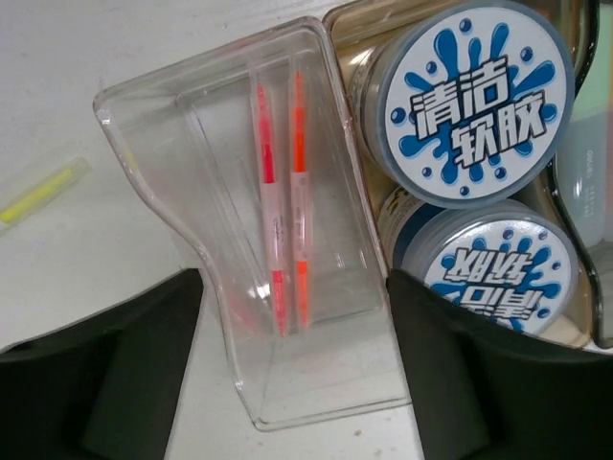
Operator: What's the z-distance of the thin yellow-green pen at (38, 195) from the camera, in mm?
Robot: 195 mm.
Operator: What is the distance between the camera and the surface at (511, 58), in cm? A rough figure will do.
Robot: 11 cm.
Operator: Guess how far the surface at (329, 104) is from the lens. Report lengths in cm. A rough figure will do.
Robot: 18 cm.
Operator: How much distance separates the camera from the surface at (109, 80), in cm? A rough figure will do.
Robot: 18 cm.
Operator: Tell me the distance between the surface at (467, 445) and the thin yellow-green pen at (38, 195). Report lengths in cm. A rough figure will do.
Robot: 22 cm.
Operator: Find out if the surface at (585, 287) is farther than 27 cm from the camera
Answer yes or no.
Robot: No.
